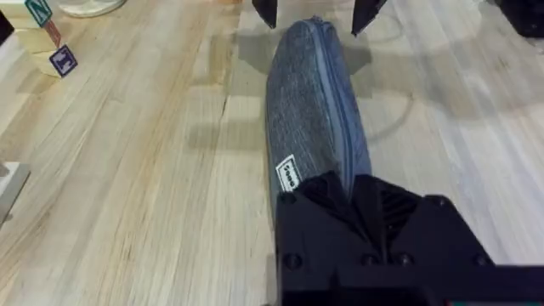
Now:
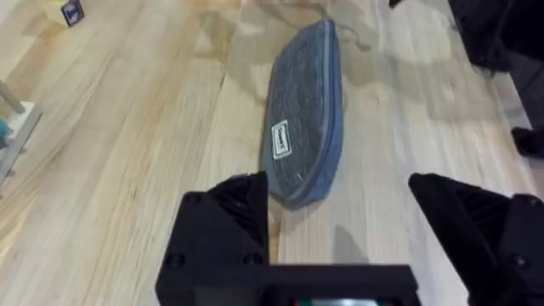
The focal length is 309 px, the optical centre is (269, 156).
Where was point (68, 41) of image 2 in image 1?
[61, 91]
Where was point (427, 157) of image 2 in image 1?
[491, 158]
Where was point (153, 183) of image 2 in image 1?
[150, 236]
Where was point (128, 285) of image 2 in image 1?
out of view
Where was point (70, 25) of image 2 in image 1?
[62, 75]
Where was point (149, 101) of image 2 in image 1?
[144, 141]
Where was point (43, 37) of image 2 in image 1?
[36, 92]
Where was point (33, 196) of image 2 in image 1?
[16, 270]
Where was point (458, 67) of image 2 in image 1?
[506, 43]
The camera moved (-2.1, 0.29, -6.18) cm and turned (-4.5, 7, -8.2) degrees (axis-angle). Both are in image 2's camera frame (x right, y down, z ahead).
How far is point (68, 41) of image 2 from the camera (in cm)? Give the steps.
Same point in image 1: (61, 91)
Lens distortion: small
Corrected for the turn = (61, 91) rotated by (4.5, -7, 8.2) degrees = (10, 22)
Disparity in x = 10 − 68 = -58 px
Pixels from centre = 10 − 269 = -259 px
Depth = (focal length × move right − pixels from centre × move ahead) ÷ disparity = (309 × (-2.1) − (-259) × (-6.18)) ÷ (-58) = (-648.9 − 1600.62) ÷ (-58) = -2249.52 ÷ (-58) = 38.8 cm
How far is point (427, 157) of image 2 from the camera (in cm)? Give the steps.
Same point in image 1: (491, 158)
Lens distortion: small
Corrected for the turn = (491, 158) rotated by (4.5, -7, 8.2) degrees = (437, 161)
Disparity in x = 437 − 427 = 10 px
Pixels from centre = 437 − 269 = 168 px
Depth = (focal length × move right − pixels from centre × move ahead) ÷ disparity = (309 × (-2.1) − 168 × (-6.18)) ÷ 10 = (-648.9 − (-1038.24)) ÷ 10 = 389.34 ÷ 10 = 38.9 cm
